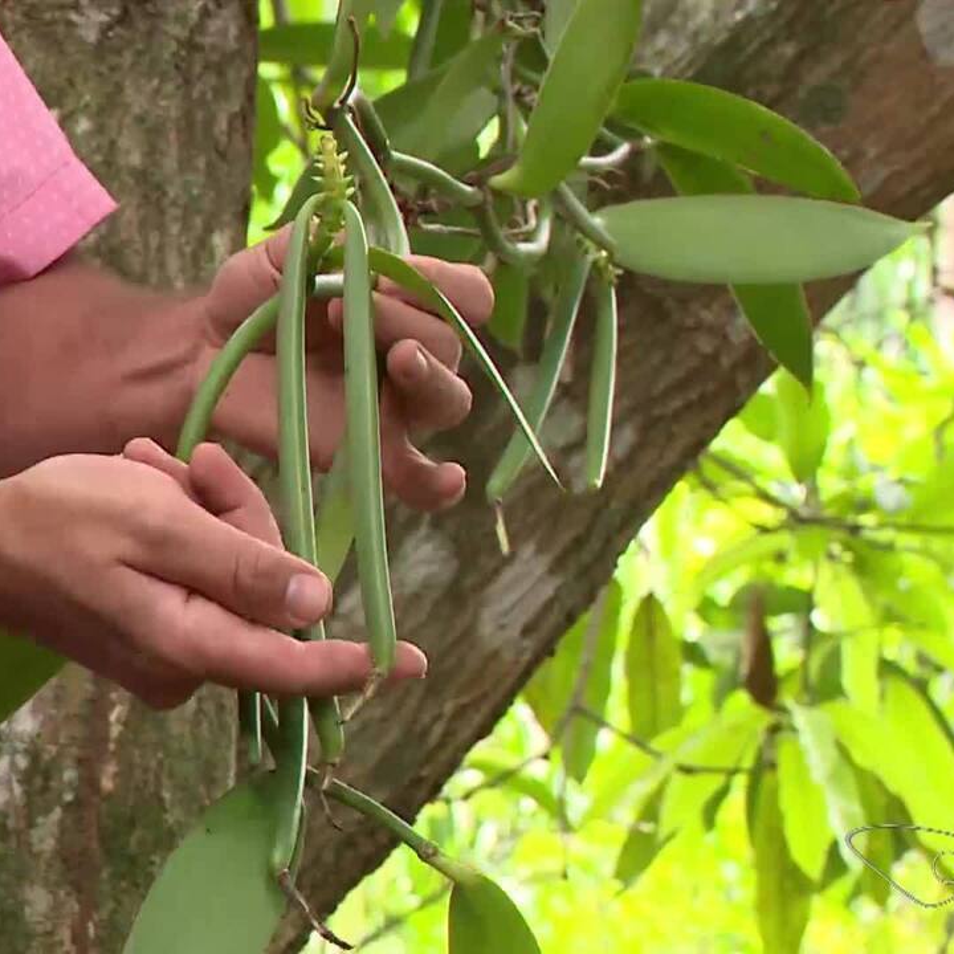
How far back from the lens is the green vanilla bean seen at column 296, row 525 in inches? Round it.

Estimated at 38 inches.

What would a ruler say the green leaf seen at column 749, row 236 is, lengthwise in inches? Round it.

I make the green leaf seen at column 749, row 236 about 5 inches.

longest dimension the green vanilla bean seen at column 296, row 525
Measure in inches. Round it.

About 9 inches.

